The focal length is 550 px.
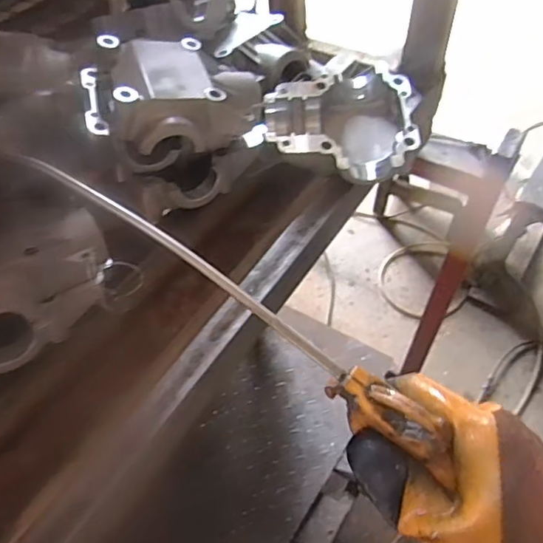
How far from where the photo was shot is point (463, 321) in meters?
1.74

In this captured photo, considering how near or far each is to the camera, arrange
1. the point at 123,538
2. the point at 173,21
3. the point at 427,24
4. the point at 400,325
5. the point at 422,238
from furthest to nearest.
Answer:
the point at 422,238, the point at 400,325, the point at 123,538, the point at 427,24, the point at 173,21

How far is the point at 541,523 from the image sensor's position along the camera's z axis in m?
0.24

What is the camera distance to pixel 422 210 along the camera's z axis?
203.7cm

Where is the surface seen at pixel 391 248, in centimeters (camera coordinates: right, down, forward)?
(41.1, -8.2, 192.9)

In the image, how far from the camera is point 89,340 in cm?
47.0

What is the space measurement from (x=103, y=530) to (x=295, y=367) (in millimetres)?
568

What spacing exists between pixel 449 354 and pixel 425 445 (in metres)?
1.51

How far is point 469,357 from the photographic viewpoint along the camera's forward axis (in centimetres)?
167.1

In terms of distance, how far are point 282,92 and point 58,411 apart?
1.241ft

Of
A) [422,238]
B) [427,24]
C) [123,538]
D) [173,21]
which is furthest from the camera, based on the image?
[422,238]

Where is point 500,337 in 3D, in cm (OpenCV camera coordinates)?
(68.3, 19.4, 170.0)

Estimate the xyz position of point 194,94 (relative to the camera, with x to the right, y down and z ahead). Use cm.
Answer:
(-6.9, -15.8, 47.6)

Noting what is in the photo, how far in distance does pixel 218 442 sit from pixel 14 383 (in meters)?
0.79

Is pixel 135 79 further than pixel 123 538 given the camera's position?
No

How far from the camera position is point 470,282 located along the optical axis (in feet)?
5.85

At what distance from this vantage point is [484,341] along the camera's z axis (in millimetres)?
1696

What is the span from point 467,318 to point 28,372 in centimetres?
153.0

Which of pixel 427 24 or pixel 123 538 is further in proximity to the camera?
pixel 123 538

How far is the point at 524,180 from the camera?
150.5 cm

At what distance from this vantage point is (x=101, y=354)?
47.4 cm

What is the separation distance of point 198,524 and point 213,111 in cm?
89.7
